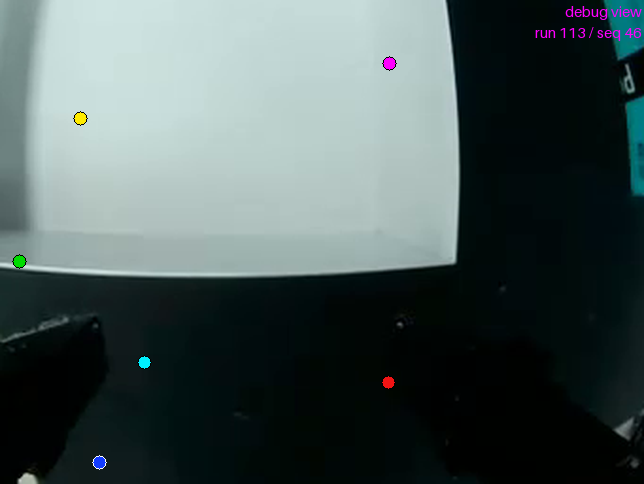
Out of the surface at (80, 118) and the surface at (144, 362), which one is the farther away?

surface at (144, 362)

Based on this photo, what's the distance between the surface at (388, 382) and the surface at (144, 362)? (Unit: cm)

24.1

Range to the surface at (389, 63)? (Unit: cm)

30.2

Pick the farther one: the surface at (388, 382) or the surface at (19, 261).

surface at (388, 382)

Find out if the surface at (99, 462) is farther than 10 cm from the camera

yes

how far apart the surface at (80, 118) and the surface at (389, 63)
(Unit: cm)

27.6

